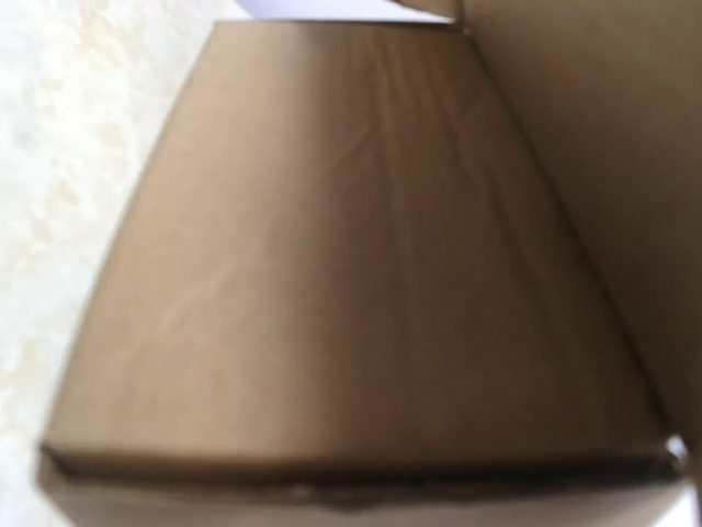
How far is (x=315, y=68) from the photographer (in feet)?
0.329

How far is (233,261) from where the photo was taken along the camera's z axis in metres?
0.060

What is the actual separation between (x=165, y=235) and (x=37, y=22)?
15.58 inches

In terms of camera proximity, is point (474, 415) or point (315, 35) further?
point (315, 35)

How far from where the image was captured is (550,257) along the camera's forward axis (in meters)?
0.064

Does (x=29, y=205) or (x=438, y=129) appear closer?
(x=438, y=129)

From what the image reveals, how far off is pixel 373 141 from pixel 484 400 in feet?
0.147

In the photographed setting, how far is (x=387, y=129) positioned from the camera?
0.275ft

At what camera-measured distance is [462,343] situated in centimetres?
5.4

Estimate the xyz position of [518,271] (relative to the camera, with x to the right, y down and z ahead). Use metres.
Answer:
(0.020, 0.001, 0.062)

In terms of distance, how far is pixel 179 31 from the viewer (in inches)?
20.31

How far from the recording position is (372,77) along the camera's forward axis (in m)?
0.098

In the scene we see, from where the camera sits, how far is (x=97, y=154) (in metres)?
0.370

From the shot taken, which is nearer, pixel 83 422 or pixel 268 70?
pixel 83 422

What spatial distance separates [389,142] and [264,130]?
0.019 meters

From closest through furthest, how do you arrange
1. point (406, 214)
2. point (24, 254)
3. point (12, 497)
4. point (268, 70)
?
1. point (406, 214)
2. point (268, 70)
3. point (12, 497)
4. point (24, 254)

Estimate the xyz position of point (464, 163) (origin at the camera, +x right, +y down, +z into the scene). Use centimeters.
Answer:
(1.7, -1.4, 7.8)

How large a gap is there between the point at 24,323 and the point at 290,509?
0.950 feet

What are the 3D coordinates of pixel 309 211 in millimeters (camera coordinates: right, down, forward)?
(-4, -6, 67)

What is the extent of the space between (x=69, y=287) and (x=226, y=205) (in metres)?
0.289

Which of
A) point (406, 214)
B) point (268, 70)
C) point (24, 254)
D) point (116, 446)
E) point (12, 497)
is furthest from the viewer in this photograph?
point (24, 254)

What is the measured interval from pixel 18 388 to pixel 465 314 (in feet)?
0.919

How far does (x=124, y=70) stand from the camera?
42.5cm
